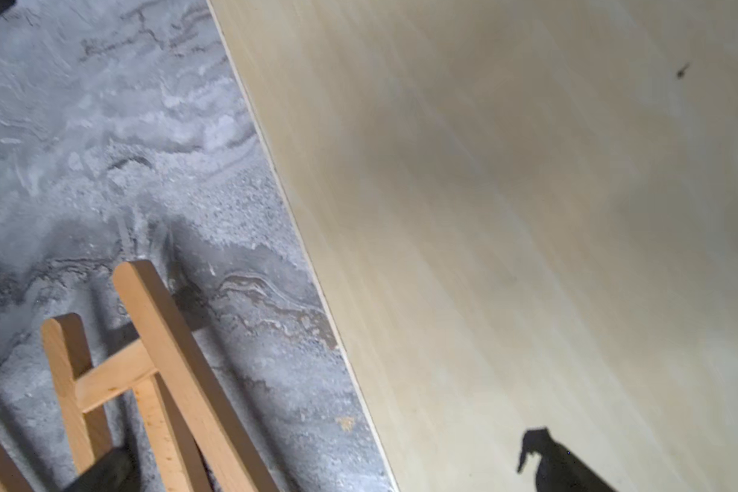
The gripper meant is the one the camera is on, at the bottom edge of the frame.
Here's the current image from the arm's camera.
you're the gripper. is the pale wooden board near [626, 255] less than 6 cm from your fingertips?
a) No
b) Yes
a) No
